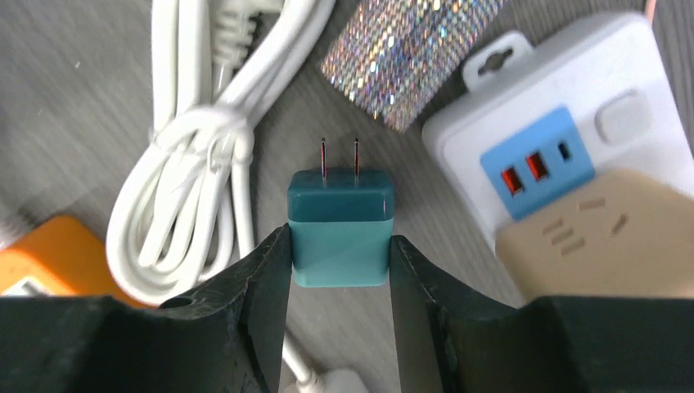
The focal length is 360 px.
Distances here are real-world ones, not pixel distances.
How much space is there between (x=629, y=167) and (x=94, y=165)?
0.720 feet

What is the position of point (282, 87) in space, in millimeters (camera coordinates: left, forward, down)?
(24, 130, -41)

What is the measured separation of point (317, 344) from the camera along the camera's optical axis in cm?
20.5

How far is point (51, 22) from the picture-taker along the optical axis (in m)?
0.135

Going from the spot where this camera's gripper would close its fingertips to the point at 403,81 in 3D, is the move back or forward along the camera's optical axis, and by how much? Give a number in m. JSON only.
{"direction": "back", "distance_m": 0.034}

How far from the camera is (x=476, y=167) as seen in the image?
12.9cm

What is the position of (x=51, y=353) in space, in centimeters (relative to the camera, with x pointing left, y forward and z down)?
(2.9, 3.4, 1.5)

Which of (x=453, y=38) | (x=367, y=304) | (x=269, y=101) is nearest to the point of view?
(x=453, y=38)

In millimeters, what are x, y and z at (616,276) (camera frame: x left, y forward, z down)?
(-73, 95, 21)

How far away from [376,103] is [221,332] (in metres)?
0.082

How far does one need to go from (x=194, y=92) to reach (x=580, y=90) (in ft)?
0.423

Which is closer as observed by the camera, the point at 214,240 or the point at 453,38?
the point at 453,38

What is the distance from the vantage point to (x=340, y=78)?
0.111m

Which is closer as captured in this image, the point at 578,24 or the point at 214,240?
the point at 578,24

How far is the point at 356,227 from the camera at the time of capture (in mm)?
137

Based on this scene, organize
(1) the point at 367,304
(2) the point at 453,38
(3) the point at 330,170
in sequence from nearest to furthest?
1. (2) the point at 453,38
2. (3) the point at 330,170
3. (1) the point at 367,304

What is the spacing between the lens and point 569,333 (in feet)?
0.104

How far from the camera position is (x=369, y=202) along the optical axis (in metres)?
0.134

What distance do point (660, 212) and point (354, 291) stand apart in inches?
5.20

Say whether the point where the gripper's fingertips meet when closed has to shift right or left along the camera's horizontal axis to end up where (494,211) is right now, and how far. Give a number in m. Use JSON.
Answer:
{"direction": "right", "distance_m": 0.059}

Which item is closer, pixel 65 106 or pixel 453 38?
pixel 453 38

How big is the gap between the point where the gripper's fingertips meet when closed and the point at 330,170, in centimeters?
2.9

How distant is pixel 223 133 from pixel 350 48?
2.07 inches

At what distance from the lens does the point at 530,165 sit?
13.0 cm

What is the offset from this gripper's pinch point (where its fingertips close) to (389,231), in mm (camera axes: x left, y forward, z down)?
(-19, -11, -4)

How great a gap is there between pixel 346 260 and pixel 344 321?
0.230 feet

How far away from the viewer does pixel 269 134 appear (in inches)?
6.05
